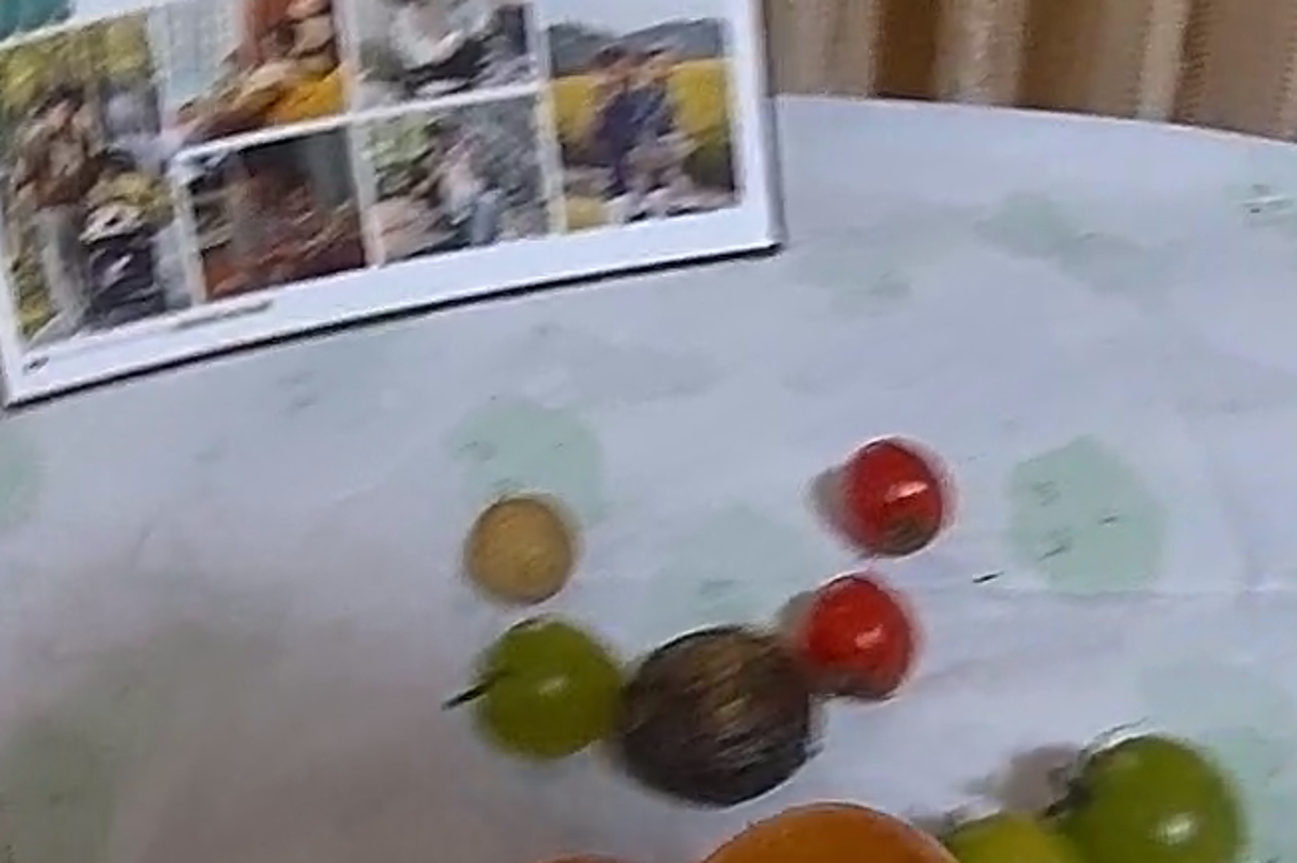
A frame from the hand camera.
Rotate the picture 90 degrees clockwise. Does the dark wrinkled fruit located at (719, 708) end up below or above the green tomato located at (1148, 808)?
above
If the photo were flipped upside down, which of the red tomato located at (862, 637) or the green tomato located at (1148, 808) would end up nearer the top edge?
the green tomato
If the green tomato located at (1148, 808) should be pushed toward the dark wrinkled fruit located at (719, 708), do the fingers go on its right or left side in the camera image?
right
